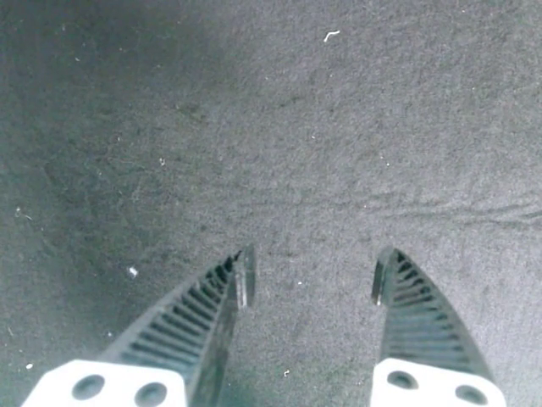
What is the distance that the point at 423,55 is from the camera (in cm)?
21.8

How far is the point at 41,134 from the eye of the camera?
0.779ft

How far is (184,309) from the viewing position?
9.9cm

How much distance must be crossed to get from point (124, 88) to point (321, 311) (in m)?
0.188

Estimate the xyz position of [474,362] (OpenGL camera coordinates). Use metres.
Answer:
(0.044, -0.035, -0.082)

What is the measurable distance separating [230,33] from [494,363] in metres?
0.274

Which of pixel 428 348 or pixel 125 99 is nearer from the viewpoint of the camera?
pixel 428 348

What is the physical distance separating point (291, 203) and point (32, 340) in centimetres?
21.6

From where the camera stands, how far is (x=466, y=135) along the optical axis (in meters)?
0.229

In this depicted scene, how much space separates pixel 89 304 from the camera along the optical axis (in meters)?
0.267

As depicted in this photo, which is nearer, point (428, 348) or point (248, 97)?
point (428, 348)

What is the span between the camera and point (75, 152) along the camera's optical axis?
0.783ft

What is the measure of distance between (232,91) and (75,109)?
0.313ft

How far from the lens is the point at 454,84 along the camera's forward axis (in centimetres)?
22.2

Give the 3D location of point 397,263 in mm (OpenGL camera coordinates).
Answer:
(40, -20, -117)

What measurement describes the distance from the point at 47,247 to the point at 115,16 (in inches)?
6.07

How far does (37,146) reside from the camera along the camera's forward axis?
0.787ft

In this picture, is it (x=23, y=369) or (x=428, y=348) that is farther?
(x=23, y=369)

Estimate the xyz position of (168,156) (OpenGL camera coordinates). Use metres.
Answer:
(-0.060, 0.025, -0.236)

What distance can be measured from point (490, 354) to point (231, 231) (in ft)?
0.640

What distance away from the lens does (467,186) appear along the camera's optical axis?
0.237m
